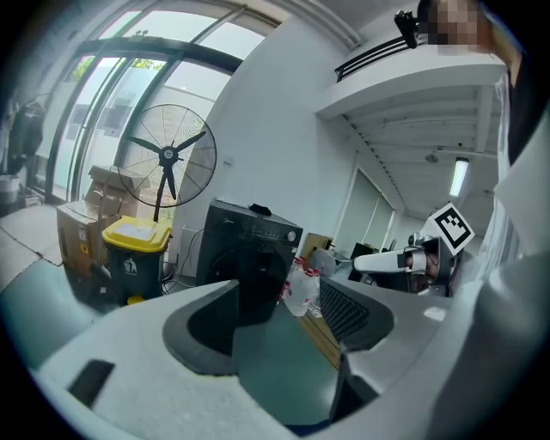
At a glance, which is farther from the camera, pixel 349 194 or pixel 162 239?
pixel 349 194

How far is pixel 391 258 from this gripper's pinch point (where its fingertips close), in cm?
15.4

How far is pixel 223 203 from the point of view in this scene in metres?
0.784

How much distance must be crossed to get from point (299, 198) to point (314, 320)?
148.8 cm

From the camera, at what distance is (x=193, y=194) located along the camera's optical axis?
3.166 feet

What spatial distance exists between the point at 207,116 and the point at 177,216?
1055 millimetres

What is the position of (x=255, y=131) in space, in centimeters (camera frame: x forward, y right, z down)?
(126.5, -25.8, -95.9)

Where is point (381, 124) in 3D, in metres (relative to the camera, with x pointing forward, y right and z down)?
(1.372, 1.534, -1.399)

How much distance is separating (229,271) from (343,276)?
1.740m

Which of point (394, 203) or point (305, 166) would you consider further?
point (394, 203)

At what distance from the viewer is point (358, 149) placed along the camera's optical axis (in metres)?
2.030

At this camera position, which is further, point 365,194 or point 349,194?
point 365,194

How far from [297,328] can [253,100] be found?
236.2cm

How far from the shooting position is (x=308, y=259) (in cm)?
198.0

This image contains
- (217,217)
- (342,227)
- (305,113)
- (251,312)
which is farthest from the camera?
(342,227)

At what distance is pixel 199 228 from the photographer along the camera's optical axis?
4.054 ft

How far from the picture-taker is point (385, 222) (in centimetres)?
376.4

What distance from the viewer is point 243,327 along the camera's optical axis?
799 mm

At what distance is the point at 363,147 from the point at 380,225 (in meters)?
2.788

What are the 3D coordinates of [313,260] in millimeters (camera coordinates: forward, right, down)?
(1925, 531, 671)

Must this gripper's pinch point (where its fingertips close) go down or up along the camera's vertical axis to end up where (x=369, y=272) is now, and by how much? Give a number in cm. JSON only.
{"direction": "down", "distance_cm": 2.8}

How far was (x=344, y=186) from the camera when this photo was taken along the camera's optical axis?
2.090m

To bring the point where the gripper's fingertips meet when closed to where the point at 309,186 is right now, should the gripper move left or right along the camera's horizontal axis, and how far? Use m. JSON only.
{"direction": "right", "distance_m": 0.418}

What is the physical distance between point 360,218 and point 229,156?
3.025 metres

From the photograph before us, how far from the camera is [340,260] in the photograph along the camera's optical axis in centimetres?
161.2

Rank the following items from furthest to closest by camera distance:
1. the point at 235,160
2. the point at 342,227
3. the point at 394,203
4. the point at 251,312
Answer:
1. the point at 394,203
2. the point at 342,227
3. the point at 235,160
4. the point at 251,312

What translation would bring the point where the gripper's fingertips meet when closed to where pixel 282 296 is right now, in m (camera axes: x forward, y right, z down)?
(1.226, 0.029, 0.846)
